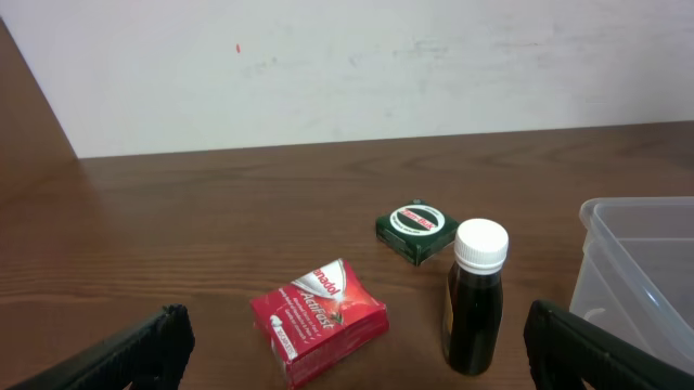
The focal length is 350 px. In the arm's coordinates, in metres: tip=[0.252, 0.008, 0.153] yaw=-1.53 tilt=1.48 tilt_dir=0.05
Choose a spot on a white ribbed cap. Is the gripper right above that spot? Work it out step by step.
White ribbed cap: pixel (480, 236)
Spot straight below the gripper: below the image
Offset right in the image ~ 0.075 m
Offset up in the image ~ 0.101 m
Image right, in the arm's axes = (cos(yaw), sin(yaw)) = (cos(-1.53), sin(-1.53)) = (0.041, -0.999)
Image up, in the arm's axes = (-sin(yaw), cos(yaw)) = (0.999, 0.041)
Move = offset right * image right + offset up * image up = 0.075 * (0.041, -0.999) + 0.101 * (0.999, 0.041) = (0.104, -0.071) m
New position = tip + move = (0.252, 0.008) + (0.104, -0.071) = (0.356, -0.063) m
Length of the move = sqrt(0.104**2 + (-0.071)**2) = 0.126 m
Lined up (within 0.02 m)? 0.126 >= 0.02, so no
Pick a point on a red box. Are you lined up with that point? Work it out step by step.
Red box: pixel (319, 315)
Spot straight below the gripper: below the image
Offset right in the image ~ -0.030 m
Offset up in the image ~ 0.114 m
Image right, in the arm's axes = (cos(yaw), sin(yaw)) = (cos(-1.53), sin(-1.53)) = (0.041, -0.999)
Image up, in the arm's axes = (-sin(yaw), cos(yaw)) = (0.999, 0.041)
Move = offset right * image right + offset up * image up = -0.030 * (0.041, -0.999) + 0.114 * (0.999, 0.041) = (0.113, 0.035) m
New position = tip + move = (0.252, 0.008) + (0.113, 0.035) = (0.365, 0.043) m
Length of the move = sqrt(0.113**2 + 0.035**2) = 0.118 m
Lined up (within 0.02 m)? 0.118 >= 0.02, so no
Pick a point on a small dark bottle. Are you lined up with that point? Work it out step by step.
Small dark bottle: pixel (473, 307)
Spot straight below the gripper: below the image
Offset right in the image ~ 0.072 m
Offset up in the image ~ 0.087 m
Image right, in the arm's axes = (cos(yaw), sin(yaw)) = (cos(-1.53), sin(-1.53)) = (0.041, -0.999)
Image up, in the arm's axes = (-sin(yaw), cos(yaw)) = (0.999, 0.041)
Move = offset right * image right + offset up * image up = 0.072 * (0.041, -0.999) + 0.087 * (0.999, 0.041) = (0.090, -0.068) m
New position = tip + move = (0.252, 0.008) + (0.090, -0.068) = (0.342, -0.060) m
Length of the move = sqrt(0.090**2 + (-0.068)**2) = 0.113 m
Lined up (within 0.02 m)? 0.113 >= 0.02, so no
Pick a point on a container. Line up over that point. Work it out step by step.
Container: pixel (632, 299)
Spot straight below the gripper: below the image
Offset right in the image ~ 0.166 m
Offset up in the image ~ 0.083 m
Image right, in the arm's axes = (cos(yaw), sin(yaw)) = (cos(-1.53), sin(-1.53)) = (0.041, -0.999)
Image up, in the arm's axes = (-sin(yaw), cos(yaw)) = (0.999, 0.041)
Move = offset right * image right + offset up * image up = 0.166 * (0.041, -0.999) + 0.083 * (0.999, 0.041) = (0.090, -0.162) m
New position = tip + move = (0.252, 0.008) + (0.090, -0.162) = (0.342, -0.154) m
Length of the move = sqrt(0.090**2 + (-0.162)**2) = 0.185 m
Lined up already (within 0.02 m)? 0.185 >= 0.02, so no
